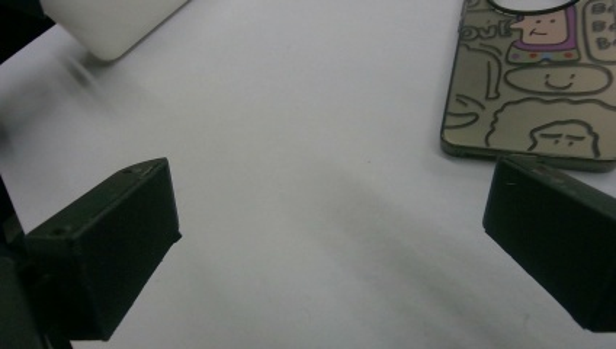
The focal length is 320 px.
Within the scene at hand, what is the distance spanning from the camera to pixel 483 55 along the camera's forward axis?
0.186 metres

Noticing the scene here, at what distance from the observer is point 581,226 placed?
6.4cm

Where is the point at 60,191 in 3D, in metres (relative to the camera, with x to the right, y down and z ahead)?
(-0.204, 0.014, 0.259)

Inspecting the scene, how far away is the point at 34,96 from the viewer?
36.4 cm

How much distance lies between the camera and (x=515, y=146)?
0.500ft

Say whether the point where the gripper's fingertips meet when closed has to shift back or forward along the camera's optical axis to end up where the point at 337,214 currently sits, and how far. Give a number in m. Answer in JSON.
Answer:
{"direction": "forward", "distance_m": 0.059}

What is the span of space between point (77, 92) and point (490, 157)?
1.284ft

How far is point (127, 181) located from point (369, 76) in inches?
7.18

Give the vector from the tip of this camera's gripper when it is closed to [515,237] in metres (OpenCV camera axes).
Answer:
(0.045, 0.010, -0.032)

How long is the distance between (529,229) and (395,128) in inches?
4.74

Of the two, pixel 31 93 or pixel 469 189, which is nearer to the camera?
pixel 469 189

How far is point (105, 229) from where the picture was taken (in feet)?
0.200

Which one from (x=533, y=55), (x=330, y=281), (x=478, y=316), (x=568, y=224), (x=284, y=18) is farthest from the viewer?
(x=284, y=18)

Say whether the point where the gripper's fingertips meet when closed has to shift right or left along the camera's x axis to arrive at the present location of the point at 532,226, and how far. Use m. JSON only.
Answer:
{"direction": "right", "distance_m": 0.045}

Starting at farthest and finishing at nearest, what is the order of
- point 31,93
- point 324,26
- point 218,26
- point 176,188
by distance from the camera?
point 31,93 > point 218,26 > point 324,26 > point 176,188

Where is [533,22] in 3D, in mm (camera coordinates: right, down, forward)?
(135, -91, 187)

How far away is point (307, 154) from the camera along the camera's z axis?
200 mm

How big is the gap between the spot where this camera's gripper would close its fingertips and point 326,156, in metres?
0.084

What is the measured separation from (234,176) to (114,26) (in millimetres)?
240

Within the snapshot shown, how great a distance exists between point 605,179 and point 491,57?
87 mm

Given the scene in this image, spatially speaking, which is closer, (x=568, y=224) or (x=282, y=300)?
(x=568, y=224)

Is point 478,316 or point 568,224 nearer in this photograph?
point 568,224

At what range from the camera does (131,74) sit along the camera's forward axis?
0.321m

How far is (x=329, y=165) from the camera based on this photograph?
0.626ft

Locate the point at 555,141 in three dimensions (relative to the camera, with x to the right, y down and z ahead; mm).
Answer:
(117, -15, 148)

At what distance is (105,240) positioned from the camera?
61 mm
